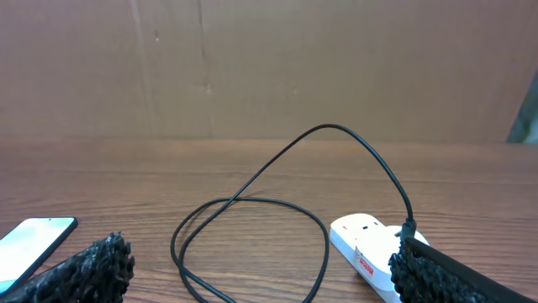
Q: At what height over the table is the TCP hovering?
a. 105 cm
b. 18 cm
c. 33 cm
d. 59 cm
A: b. 18 cm
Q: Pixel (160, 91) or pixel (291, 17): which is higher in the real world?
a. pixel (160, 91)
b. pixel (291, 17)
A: b. pixel (291, 17)
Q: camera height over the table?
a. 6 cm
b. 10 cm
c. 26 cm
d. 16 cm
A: c. 26 cm
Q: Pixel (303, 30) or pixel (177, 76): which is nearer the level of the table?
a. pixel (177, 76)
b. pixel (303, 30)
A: a. pixel (177, 76)
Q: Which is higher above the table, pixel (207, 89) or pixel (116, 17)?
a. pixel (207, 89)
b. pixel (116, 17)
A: b. pixel (116, 17)
